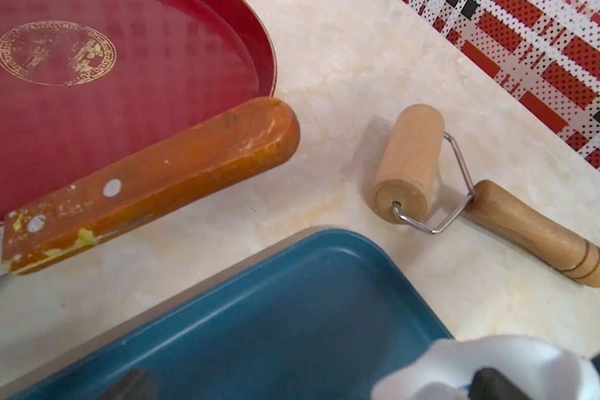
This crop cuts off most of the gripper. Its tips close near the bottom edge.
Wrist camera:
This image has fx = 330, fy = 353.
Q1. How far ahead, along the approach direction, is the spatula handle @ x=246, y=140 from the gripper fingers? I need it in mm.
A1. 52mm or so.

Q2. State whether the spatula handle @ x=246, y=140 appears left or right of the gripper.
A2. Left, I think.

